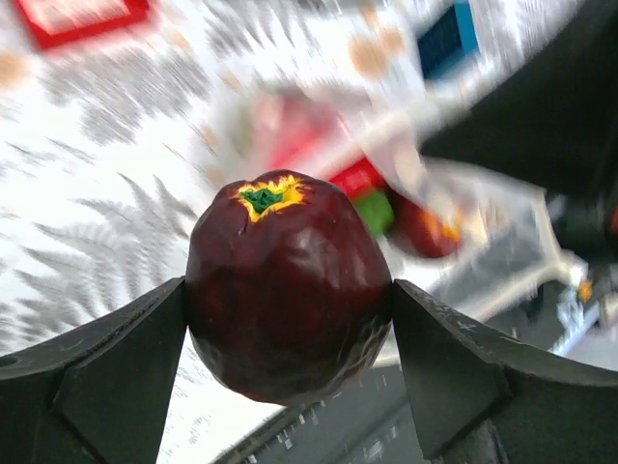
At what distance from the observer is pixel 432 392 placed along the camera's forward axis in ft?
0.35

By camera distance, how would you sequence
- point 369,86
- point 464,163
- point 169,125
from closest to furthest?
1. point 464,163
2. point 169,125
3. point 369,86

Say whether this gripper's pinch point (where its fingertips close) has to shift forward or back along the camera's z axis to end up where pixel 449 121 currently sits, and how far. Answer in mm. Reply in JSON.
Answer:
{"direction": "forward", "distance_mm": 44}

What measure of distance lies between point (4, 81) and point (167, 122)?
0.412ft

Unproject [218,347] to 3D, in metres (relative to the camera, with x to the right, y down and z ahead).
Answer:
(-0.028, 0.035, 0.126)

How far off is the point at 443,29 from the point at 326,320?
40.9cm

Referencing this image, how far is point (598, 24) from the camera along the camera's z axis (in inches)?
5.45

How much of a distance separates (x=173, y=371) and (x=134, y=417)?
1.23 inches

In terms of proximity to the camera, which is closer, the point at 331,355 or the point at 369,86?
the point at 331,355

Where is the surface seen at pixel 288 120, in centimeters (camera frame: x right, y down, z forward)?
(-2.0, -10.6, 39.5)

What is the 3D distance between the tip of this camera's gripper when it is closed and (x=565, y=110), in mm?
127

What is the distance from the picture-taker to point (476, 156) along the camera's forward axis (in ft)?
0.65

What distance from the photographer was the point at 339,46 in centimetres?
43.3

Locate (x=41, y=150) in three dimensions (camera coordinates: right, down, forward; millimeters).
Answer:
(-209, -64, 315)

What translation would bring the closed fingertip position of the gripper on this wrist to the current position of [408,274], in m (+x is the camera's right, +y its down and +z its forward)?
(0.104, 0.021, 0.257)

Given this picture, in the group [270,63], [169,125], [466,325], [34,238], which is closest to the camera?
[466,325]

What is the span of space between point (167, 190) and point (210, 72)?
0.392 feet

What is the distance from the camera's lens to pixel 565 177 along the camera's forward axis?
18.1 cm

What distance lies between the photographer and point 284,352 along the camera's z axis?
12.0cm

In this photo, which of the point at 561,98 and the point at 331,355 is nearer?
the point at 331,355

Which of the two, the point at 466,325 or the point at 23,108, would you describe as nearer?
the point at 466,325

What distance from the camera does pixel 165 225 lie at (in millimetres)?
337

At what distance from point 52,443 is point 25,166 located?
0.31 metres

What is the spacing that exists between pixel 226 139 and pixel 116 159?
0.09m

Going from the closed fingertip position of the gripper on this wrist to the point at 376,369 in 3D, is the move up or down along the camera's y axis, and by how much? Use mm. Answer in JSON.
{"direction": "down", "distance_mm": 104}

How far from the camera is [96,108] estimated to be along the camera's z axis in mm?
336

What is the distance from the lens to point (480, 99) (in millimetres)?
181
